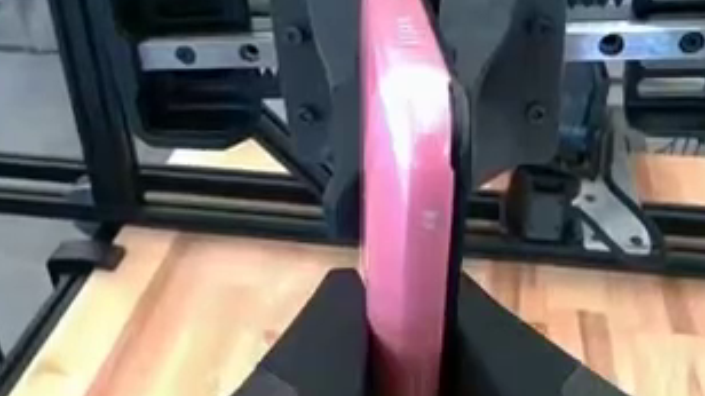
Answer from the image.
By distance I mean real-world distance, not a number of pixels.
[request] What distance is there between point (x=637, y=90) and point (x=159, y=81)?
[reply] The straight-line distance between point (x=637, y=90) and point (x=159, y=81) is 13.8cm.
[request] From where the camera is, is point (x=99, y=262) the more distant one compared to point (x=152, y=138)?
[reply] yes
[request] Which is nearer to the camera, would you say: point (x=481, y=353) or point (x=637, y=90)?
[reply] In this photo, of point (x=481, y=353) and point (x=637, y=90), the one closer to the camera is point (x=481, y=353).
